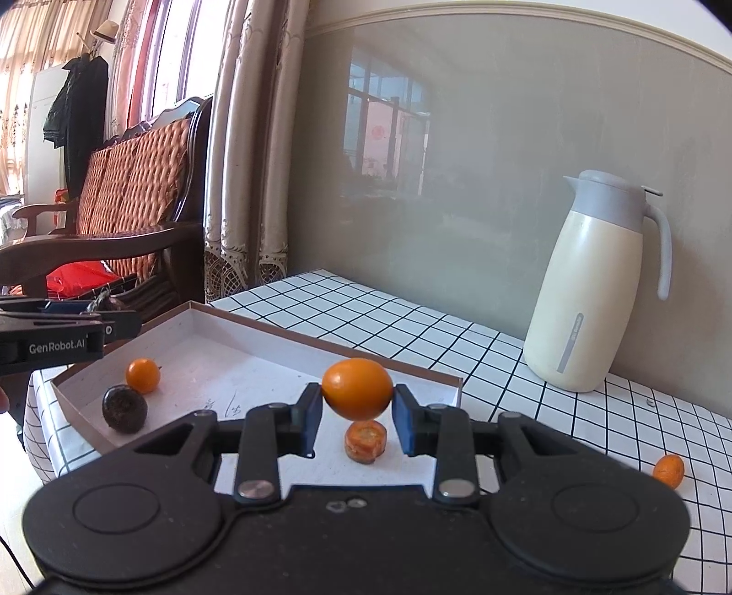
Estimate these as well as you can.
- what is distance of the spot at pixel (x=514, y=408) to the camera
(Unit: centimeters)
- Approx. 34.6 cm.
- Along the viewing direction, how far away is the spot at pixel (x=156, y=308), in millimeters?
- Approx. 745 mm.
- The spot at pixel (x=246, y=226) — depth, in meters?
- Approx. 0.677 m.
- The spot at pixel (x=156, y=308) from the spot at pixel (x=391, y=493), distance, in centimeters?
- Approx. 85.8 cm.
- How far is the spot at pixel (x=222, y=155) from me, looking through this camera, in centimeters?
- Approx. 61.8 cm.
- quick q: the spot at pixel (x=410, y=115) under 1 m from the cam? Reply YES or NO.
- YES.
